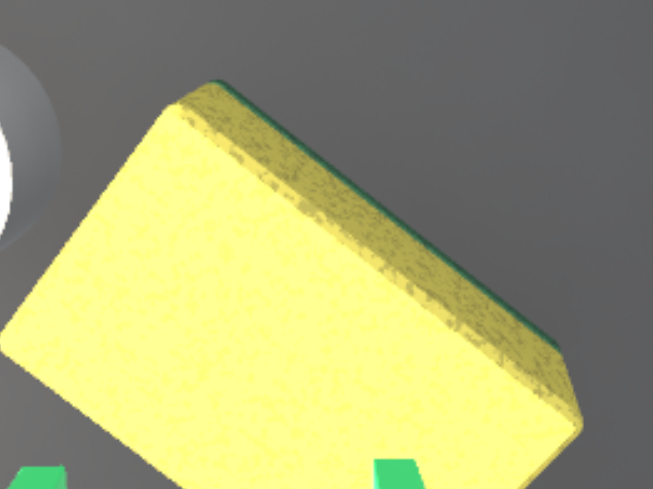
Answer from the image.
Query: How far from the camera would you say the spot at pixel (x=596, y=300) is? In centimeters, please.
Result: approximately 22.5 cm
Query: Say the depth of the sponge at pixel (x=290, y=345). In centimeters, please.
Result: approximately 19.4 cm
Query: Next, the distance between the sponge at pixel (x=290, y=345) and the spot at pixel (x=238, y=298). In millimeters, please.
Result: approximately 15 mm
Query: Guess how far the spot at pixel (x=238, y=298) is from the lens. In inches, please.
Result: approximately 7.6 in
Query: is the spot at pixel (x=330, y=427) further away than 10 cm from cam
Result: yes
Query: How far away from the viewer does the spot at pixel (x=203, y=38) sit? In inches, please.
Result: approximately 8.5 in
